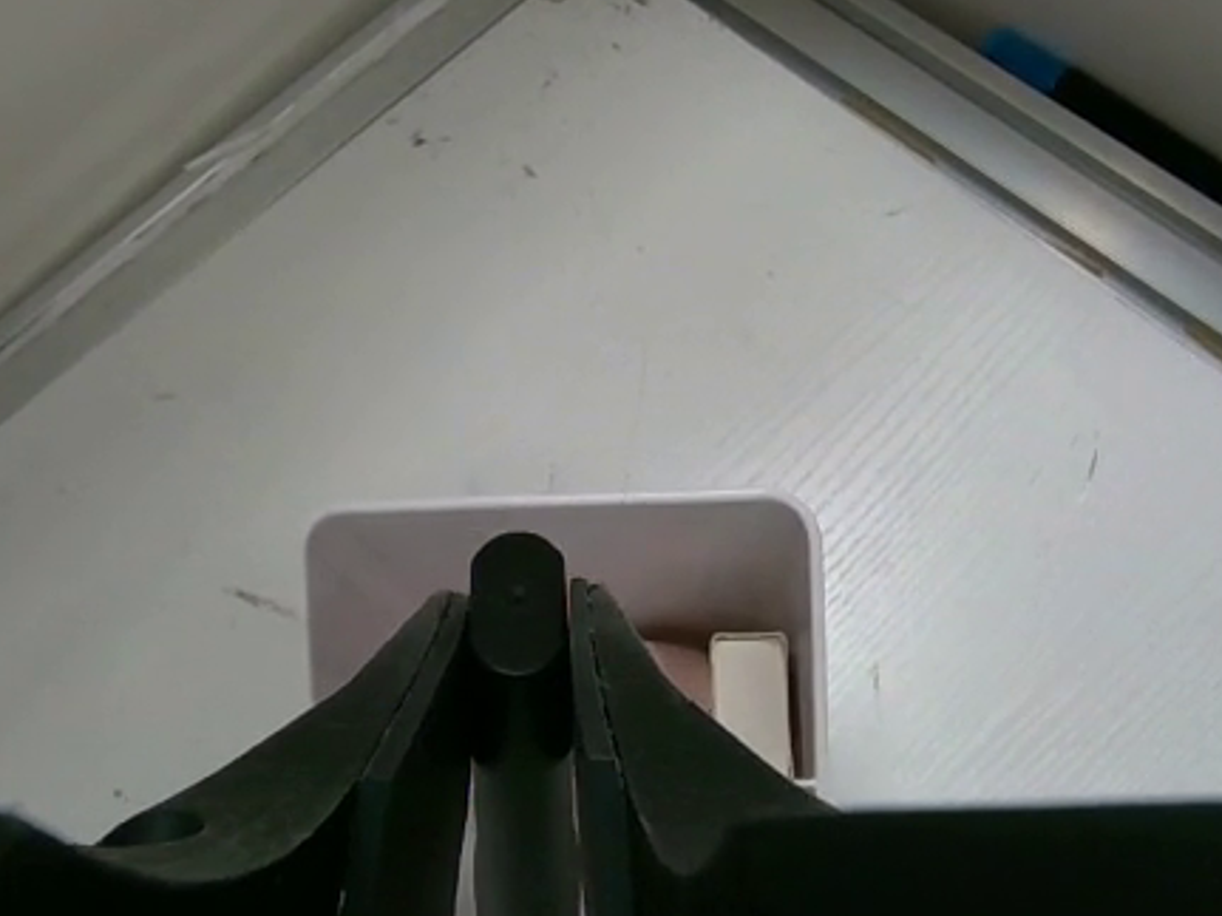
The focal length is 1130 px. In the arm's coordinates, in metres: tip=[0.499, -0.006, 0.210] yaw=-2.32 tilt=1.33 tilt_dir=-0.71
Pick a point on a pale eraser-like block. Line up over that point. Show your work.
Pale eraser-like block: at (749, 704)
Spot straight below the gripper: (522, 612)
Offset right in the picture ≈ 0.029 m
Offset up in the picture ≈ 0.006 m (measured parallel to the ground, though from here the point appears below the landing spot)
Picture right, in the arm's axes = (cos(yaw), sin(yaw)) = (cos(-2.32), sin(-2.32)) = (-0.681, -0.732)
Picture up, in the arm's axes = (-sin(yaw), cos(yaw)) = (0.732, -0.681)
Move = offset right × picture right + offset up × picture up = 0.029 × (-0.681, -0.732) + 0.006 × (0.732, -0.681) = (-0.015, -0.025) m
Target = tip + move = (0.499, -0.006) + (-0.015, -0.025) = (0.484, -0.031) m
Length of the move = √((-0.015)² + (-0.025)²) = 0.029 m
Lined up already (within 0.02 m)? 0.029 ≥ 0.02, so no
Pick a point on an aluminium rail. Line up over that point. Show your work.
Aluminium rail: at (1067, 205)
Spot straight below the gripper: (522, 612)
Offset right in the picture ≈ 0.148 m
Offset up in the picture ≈ 0.195 m
Picture right, in the arm's axes = (cos(yaw), sin(yaw)) = (cos(-2.32), sin(-2.32)) = (-0.681, -0.732)
Picture up, in the arm's axes = (-sin(yaw), cos(yaw)) = (0.732, -0.681)
Move = offset right × picture right + offset up × picture up = 0.148 × (-0.681, -0.732) + 0.195 × (0.732, -0.681) = (0.042, -0.241) m
Target = tip + move = (0.499, -0.006) + (0.042, -0.241) = (0.541, -0.247) m
Length of the move = √(0.042² + (-0.241)²) = 0.245 m
Lined up already (within 0.02 m)? 0.245 ≥ 0.02, so no
